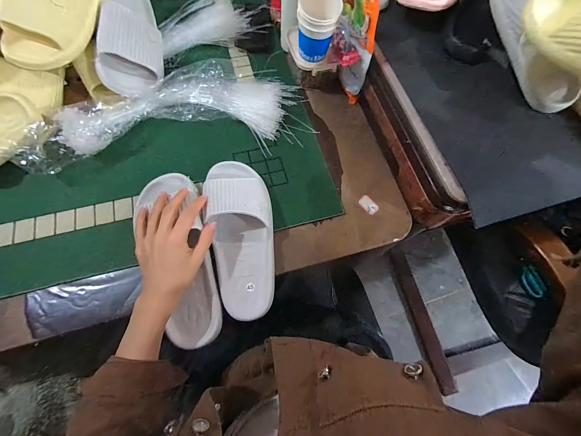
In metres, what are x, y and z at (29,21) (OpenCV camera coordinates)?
(-0.422, -0.317, 0.419)

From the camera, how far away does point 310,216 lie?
465 mm

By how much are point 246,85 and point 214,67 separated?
6.4 centimetres

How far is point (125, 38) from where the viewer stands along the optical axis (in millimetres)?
473

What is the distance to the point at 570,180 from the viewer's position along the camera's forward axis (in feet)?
1.340

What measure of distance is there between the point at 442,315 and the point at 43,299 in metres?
1.304

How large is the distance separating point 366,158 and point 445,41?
24.0 cm

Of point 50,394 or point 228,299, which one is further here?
point 50,394

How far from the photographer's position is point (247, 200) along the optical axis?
16.01 inches

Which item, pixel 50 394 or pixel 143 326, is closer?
pixel 143 326

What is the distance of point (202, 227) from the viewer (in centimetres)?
38.0

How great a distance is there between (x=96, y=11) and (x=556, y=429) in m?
0.786

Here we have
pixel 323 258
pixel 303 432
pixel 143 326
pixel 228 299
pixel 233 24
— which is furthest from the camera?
pixel 233 24

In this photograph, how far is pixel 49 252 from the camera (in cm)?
45.8

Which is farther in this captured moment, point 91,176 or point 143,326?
point 91,176

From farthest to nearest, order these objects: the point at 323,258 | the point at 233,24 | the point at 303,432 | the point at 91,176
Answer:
the point at 233,24, the point at 91,176, the point at 323,258, the point at 303,432

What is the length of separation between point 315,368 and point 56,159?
546mm

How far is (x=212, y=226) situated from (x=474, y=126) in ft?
1.563

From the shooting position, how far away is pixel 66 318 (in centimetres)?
38.6

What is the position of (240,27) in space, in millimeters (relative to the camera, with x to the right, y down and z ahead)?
(-115, -442, 602)

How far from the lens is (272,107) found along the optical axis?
505mm

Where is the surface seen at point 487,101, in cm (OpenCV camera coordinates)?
(33.7, -19.9, 44.4)

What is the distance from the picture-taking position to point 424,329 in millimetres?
1075
